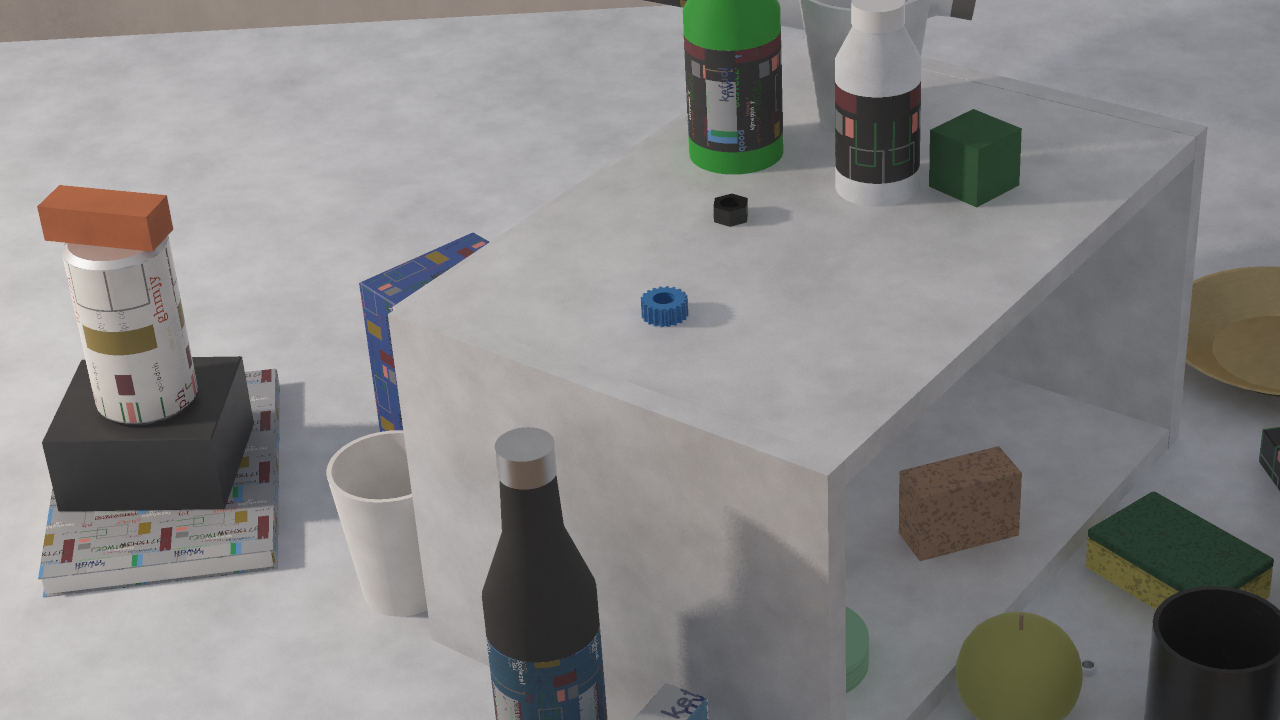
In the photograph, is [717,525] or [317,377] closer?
[717,525]

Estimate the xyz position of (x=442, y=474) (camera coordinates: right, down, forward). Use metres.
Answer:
(-0.112, 0.065, 1.258)

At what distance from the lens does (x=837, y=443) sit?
3.588ft

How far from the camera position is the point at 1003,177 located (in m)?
1.292

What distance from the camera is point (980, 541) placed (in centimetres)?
136.5

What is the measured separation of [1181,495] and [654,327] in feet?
1.391

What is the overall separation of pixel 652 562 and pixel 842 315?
167mm

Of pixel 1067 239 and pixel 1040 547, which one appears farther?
pixel 1040 547

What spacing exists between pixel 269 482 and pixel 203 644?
148 millimetres

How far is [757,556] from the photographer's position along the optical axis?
112.9 cm

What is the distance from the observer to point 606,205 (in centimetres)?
131.2

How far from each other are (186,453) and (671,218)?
0.361m

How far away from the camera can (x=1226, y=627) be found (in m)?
1.234

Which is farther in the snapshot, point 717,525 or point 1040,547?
point 1040,547

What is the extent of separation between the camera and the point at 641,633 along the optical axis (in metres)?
1.216

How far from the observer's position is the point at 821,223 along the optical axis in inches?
50.40

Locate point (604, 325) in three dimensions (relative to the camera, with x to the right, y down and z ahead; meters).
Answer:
(-0.019, -0.019, 1.198)
